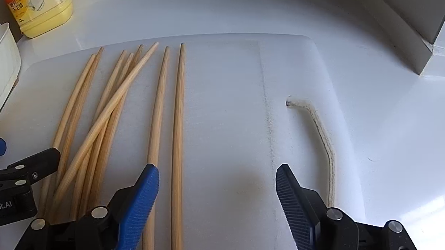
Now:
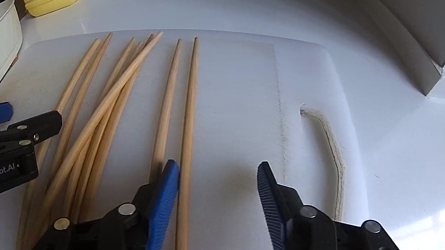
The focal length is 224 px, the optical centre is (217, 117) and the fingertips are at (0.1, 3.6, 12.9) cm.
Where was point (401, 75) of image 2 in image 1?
[393, 58]
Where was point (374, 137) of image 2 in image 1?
[368, 123]
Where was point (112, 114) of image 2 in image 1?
[109, 124]
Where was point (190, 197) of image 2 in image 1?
[183, 199]
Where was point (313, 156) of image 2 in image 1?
[303, 146]
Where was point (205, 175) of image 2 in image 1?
[197, 174]
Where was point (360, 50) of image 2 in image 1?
[350, 37]
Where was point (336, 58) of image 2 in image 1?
[322, 47]
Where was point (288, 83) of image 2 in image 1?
[273, 77]
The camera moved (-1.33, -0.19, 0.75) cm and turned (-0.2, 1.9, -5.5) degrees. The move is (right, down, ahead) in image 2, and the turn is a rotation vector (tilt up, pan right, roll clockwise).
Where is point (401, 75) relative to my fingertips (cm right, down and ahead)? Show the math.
Same point in image 1: (393, 58)
Lens distortion: too large to triangulate
Depth ≈ 20.7 cm
Right of the camera ≈ 23.2 cm
Down from the camera ≈ -5.3 cm
Offset = (right, down, depth) - fingertips = (23.2, -5.3, 20.7) - (0.1, 3.6, 12.9) = (23.1, -8.9, 7.8) cm
Is that point where the fingertips would close? no
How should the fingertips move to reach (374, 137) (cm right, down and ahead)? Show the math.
Same point in image 1: (368, 123)
Lens distortion: too large to triangulate
Depth ≈ 15.5 cm
Right of the camera ≈ 13.3 cm
Down from the camera ≈ 1.7 cm
Offset = (right, down, depth) - fingertips = (13.3, 1.7, 15.5) - (0.1, 3.6, 12.9) = (13.2, -1.9, 2.6) cm
Is that point where the fingertips would close? no
